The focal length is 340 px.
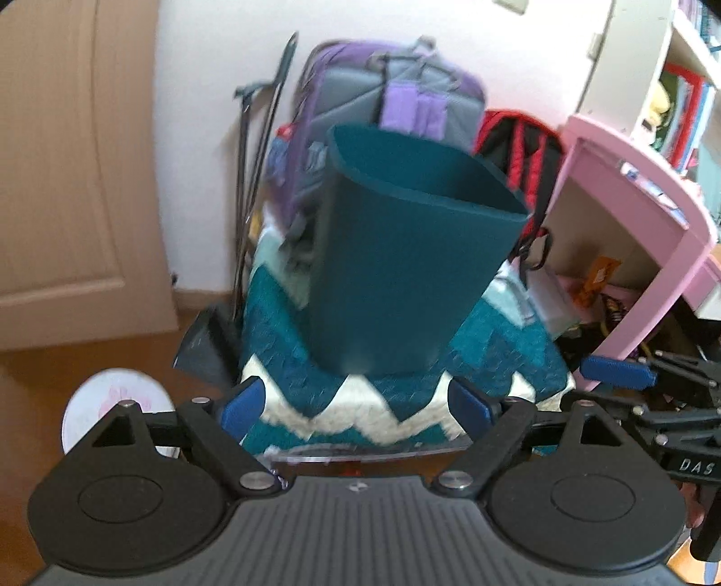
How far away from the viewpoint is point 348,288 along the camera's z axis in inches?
14.19

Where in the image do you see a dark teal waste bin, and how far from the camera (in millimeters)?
[406, 275], 340 millimeters

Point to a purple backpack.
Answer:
[397,90]

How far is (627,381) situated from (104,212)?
2.903 feet

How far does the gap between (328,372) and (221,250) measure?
55.5cm

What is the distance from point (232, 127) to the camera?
2.079ft

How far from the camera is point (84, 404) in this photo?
1.680 feet

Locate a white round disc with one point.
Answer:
[113,401]

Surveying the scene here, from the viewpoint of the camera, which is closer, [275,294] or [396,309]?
[396,309]

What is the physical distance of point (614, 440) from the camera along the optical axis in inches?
2.51

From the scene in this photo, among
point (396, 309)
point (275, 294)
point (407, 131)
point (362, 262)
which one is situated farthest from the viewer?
point (275, 294)

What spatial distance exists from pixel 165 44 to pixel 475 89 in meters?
0.61

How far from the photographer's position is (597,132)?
55.7 centimetres

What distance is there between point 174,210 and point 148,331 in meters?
0.38

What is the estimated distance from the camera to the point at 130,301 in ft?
2.52

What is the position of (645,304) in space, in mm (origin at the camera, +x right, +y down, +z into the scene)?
(549, 12, 462)

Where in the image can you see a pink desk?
(640, 203)

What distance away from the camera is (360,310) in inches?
15.02

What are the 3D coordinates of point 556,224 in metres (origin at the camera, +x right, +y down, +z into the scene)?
(0.631, -0.234, 0.909)

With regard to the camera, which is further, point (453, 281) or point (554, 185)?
point (554, 185)

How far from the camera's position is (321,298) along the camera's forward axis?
0.40 m
